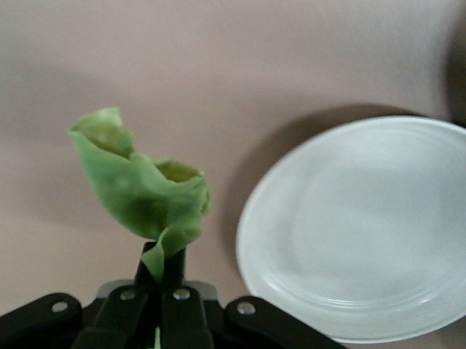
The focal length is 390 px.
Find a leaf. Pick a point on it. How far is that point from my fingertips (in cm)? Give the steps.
Where the fingertips would meet: at (164, 276), depth: about 16.4 cm
Leaf: at (140, 190), depth: about 13.3 cm
Forward = object depth - fingertip depth = 13.3 - 16.4 = -3.1 cm
Right of the fingertips: about -0.6 cm
Down from the fingertips: about -4.2 cm
Total distance = sqrt(forward^2 + right^2 + down^2) = sqrt((-3.1)^2 + (-0.6)^2 + (-4.2)^2) = 5.3 cm
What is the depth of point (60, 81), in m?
0.274
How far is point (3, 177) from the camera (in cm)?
30.8
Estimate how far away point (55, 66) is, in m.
0.270
